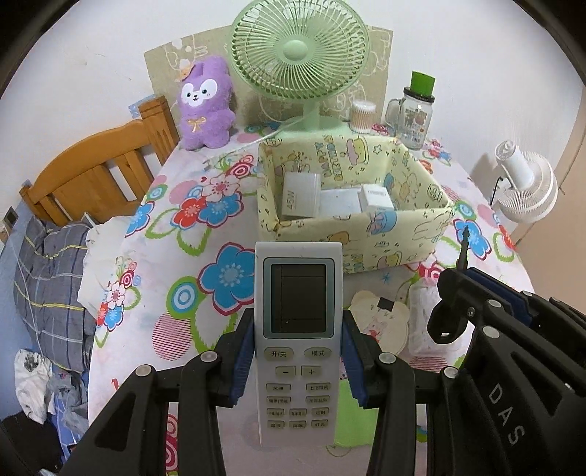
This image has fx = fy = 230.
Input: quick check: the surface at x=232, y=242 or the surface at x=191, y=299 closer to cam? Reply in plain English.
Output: Going with the surface at x=191, y=299.
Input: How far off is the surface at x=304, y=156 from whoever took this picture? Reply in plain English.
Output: Close to 27.8 centimeters.
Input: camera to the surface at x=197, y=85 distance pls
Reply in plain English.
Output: Approximately 34.5 centimeters.
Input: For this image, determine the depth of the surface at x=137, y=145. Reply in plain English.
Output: Its depth is about 46.1 centimeters.
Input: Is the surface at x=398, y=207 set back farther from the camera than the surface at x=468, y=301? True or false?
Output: true
